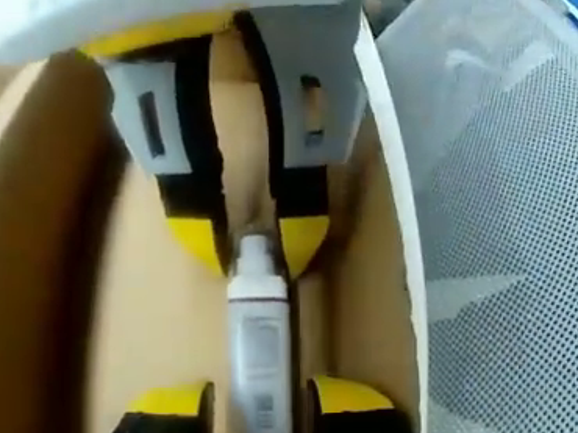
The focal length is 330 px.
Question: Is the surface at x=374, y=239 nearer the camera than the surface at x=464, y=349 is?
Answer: Yes

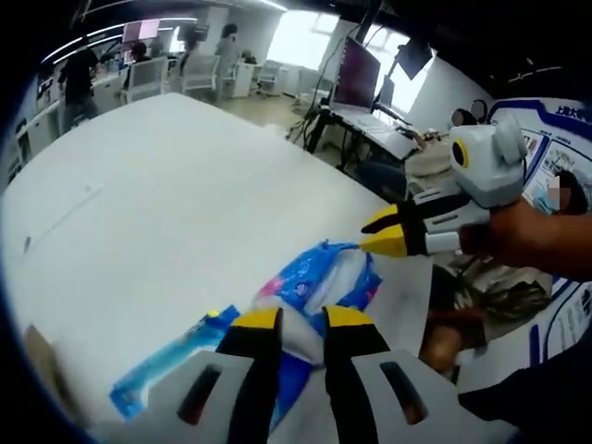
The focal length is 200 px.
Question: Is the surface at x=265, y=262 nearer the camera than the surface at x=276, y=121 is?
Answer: Yes

